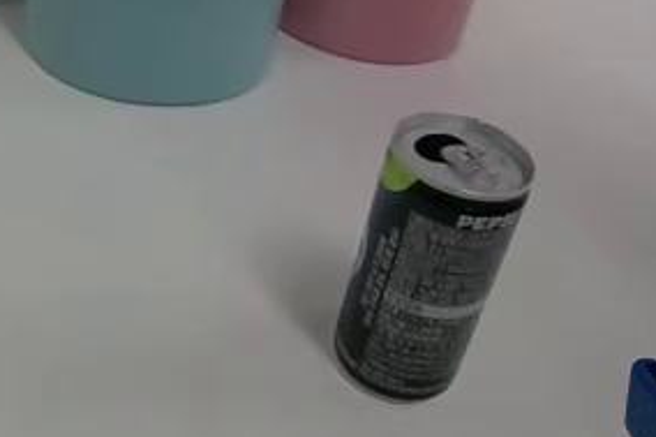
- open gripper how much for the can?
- Roughly 5.1 centimetres.
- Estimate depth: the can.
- That's 31.8 centimetres.
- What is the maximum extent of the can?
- 11.1 centimetres or so.
